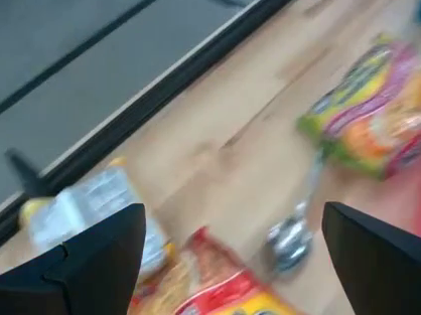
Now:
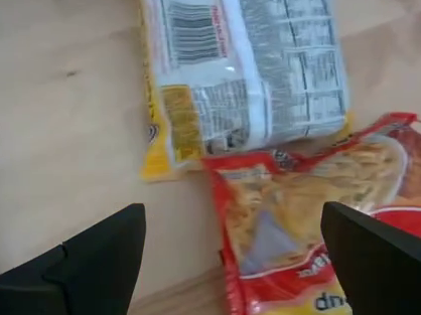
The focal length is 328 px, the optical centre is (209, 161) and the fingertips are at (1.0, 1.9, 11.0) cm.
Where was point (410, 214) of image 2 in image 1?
[207, 294]
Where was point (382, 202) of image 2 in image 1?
[187, 294]
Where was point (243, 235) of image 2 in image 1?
out of view
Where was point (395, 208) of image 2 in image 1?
[197, 294]
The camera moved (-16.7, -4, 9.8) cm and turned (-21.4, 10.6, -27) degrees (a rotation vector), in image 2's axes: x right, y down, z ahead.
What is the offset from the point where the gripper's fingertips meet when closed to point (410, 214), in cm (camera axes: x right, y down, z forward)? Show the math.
Match in image 1: (207, 294)
Lens distortion: small
Corrected for the turn = (207, 294) rotated by (21.4, -10.6, 27) degrees = (119, 142)
Shift in x = 119 - 410 = -291 px
Pixels from centre = 119 - 209 = -90 px
Depth = (focal length * move right - pixels from centre * move ahead) / shift = (328 * (-16.7) - (-90) * 9.8) / (-291) = (-5477.6 - (-882)) / (-291) = -4595.6 / (-291) = 15.8 cm
Right of the camera = (x - centre x) * depth / focal length = (410 - 209) * 15.8 / 328 = 9.7 cm
Down from the camera = (y - centre y) * depth / focal length = (214 - 161) * 15.8 / 328 = 2.6 cm
Offset = (right, down, depth) - fingertips = (9.7, 2.6, 15.8) - (1.0, 1.9, 11.0) = (8.7, 0.7, 4.8) cm
Between the fingers? no
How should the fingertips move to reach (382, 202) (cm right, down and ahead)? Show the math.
Match in image 1: (187, 294)
Lens distortion: small
Corrected for the turn = (187, 294) rotated by (21.4, -10.6, 27) degrees = (100, 134)
Shift in x = 100 - 382 = -282 px
Pixels from centre = 100 - 209 = -109 px
Depth = (focal length * move right - pixels from centre * move ahead) / shift = (328 * (-16.7) - (-109) * 9.8) / (-282) = (-5477.6 - (-1068.2)) / (-282) = -4409.4 / (-282) = 15.6 cm
Right of the camera = (x - centre x) * depth / focal length = (382 - 209) * 15.6 / 328 = 8.2 cm
Down from the camera = (y - centre y) * depth / focal length = (202 - 161) * 15.6 / 328 = 2.0 cm
Offset = (right, down, depth) - fingertips = (8.2, 2.0, 15.6) - (1.0, 1.9, 11.0) = (7.2, 0.1, 4.6) cm
Between the fingers? no
